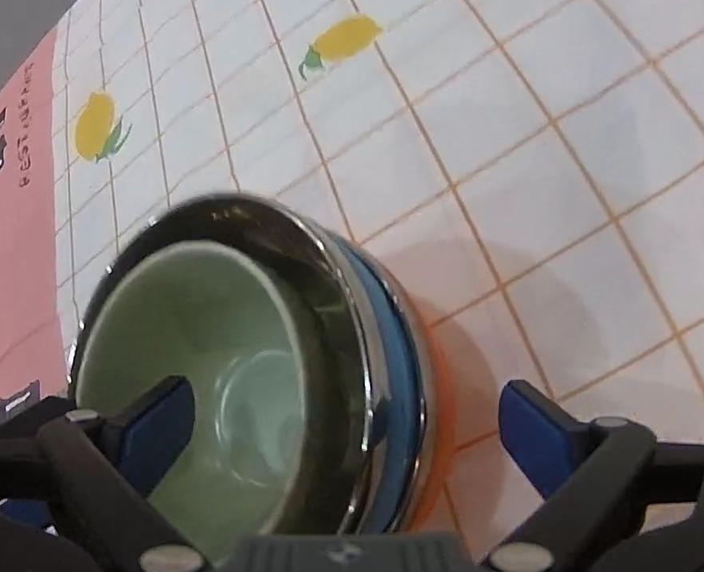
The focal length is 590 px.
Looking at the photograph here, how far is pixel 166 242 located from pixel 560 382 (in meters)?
0.138

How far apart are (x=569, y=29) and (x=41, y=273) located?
0.373 m

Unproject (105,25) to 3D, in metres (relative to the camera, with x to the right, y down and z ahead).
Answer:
(-0.208, -0.216, 0.438)

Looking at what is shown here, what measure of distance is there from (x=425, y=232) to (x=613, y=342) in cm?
8.8

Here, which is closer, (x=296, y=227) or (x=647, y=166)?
(x=296, y=227)

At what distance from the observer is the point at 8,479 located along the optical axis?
8.1cm

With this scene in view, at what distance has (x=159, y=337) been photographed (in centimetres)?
16.9

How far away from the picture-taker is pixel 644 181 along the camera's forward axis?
19.7 cm

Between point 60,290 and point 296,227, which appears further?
point 60,290

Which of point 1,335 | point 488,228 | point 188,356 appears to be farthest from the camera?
point 1,335

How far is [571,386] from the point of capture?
19.6 cm

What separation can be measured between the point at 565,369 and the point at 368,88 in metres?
0.159

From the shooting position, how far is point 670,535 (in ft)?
0.190

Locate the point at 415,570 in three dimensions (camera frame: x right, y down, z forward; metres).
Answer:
(0.006, 0.029, 0.056)

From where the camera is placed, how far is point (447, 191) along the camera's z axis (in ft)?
0.787

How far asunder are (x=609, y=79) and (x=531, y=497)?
0.161 meters

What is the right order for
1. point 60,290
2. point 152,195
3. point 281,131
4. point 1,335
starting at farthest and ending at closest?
point 1,335 > point 60,290 > point 152,195 > point 281,131

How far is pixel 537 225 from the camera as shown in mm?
217

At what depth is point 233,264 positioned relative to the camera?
0.152m

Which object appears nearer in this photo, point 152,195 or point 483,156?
point 483,156

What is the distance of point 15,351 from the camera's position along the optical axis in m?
0.392

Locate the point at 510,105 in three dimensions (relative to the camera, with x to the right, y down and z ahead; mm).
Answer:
(65, -74, 233)

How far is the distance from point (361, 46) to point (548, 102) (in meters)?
0.105
